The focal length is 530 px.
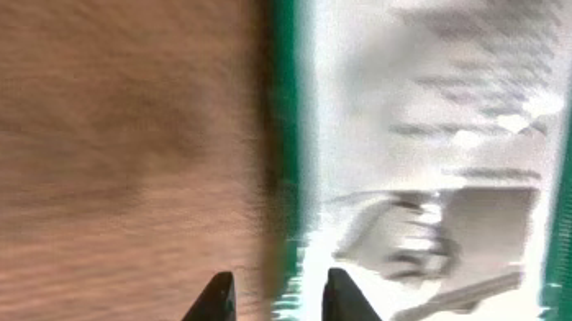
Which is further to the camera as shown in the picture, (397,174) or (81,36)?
(397,174)

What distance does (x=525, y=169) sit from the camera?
0.447 ft

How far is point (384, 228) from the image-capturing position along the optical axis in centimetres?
13.0

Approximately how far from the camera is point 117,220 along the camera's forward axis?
11.1 cm

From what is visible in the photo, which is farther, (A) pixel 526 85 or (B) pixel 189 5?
(A) pixel 526 85

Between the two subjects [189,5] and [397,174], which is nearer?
[189,5]

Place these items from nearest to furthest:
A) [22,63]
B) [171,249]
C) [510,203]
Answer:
[22,63]
[171,249]
[510,203]

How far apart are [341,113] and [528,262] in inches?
2.69

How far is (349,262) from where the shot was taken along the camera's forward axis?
0.429 feet

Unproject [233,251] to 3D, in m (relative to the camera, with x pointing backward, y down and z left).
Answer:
(-0.123, 0.020, 0.012)

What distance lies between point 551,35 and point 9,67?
0.398 ft

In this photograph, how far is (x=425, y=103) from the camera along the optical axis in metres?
0.124

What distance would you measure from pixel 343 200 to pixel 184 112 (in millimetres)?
43

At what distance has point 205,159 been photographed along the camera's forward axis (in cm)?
11.4

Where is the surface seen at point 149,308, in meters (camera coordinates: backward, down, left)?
(-0.119, 0.032, 0.030)

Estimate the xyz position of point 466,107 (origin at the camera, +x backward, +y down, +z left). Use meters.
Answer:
(-0.127, -0.013, -0.043)

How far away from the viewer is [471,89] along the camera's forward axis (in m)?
0.126

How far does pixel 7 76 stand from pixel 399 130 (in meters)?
0.083

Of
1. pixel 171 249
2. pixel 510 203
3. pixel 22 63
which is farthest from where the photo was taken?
pixel 510 203

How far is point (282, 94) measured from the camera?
0.380ft

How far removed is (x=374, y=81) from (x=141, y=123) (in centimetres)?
5.2

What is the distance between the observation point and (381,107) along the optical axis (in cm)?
12.2

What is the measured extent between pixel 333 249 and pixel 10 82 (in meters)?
0.078
